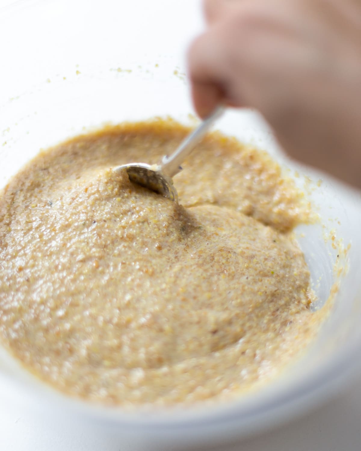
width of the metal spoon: 0.033 m
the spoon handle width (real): 0.008 m
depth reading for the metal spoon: 0.440 m
